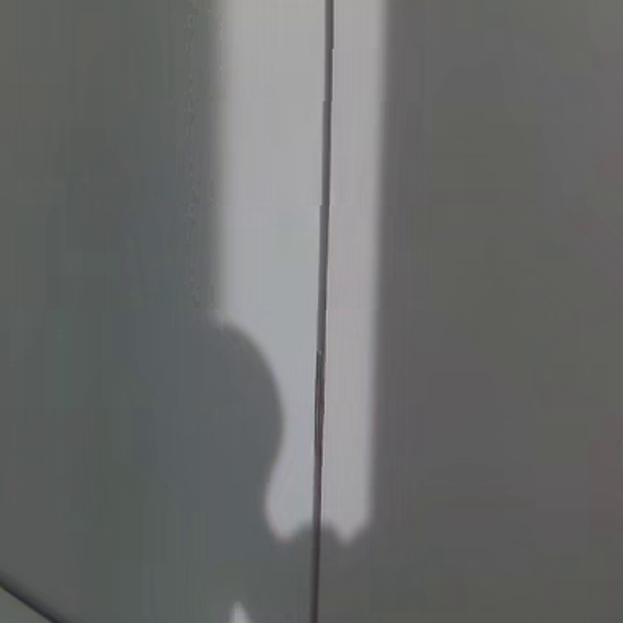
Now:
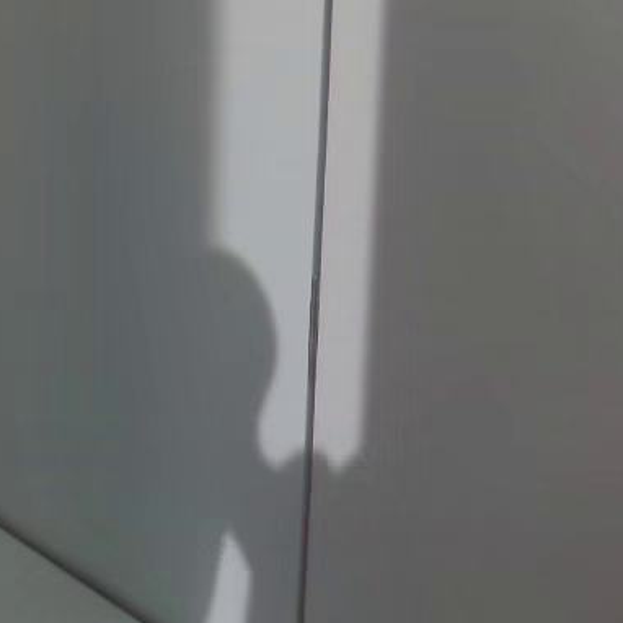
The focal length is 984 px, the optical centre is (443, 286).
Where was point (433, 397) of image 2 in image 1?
[438, 472]
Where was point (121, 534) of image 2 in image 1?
[130, 603]
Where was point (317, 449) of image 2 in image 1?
[324, 527]
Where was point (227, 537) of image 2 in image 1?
[237, 609]
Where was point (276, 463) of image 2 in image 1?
[284, 535]
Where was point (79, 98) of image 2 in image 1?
[84, 170]
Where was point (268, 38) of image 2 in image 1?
[270, 116]
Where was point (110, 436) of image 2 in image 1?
[118, 504]
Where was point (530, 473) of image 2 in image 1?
[538, 551]
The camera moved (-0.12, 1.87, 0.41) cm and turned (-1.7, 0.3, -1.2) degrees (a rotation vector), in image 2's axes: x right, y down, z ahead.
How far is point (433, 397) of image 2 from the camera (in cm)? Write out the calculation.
In image 1: (438, 472)
Lens distortion: small
Without the rotation = (438, 472) rotated by (1.7, -0.3, 1.2) degrees = (429, 442)
Shift in y = 442 - 397 = 45 px
Pixels from centre = 442 - 286 = 156 px
Depth = (focal length · move down - pixels from centre · move ahead) / shift = (984 · 1.87 - 156 · 0.41) / 45 = (1840.08 - 63.96) / 45 = 1776.12 / 45 = 39.5 cm
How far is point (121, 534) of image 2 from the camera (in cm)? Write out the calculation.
In image 1: (130, 603)
Lens distortion: small
Without the rotation = (130, 603) rotated by (1.7, -0.3, 1.2) degrees = (121, 565)
Shift in y = 565 - 534 = 31 px
Pixels from centre = 565 - 286 = 279 px
Depth = (focal length · move down - pixels from centre · move ahead) / shift = (984 · 1.87 - 279 · 0.41) / 31 = (1840.08 - 114.39) / 31 = 1725.69 / 31 = 55.7 cm
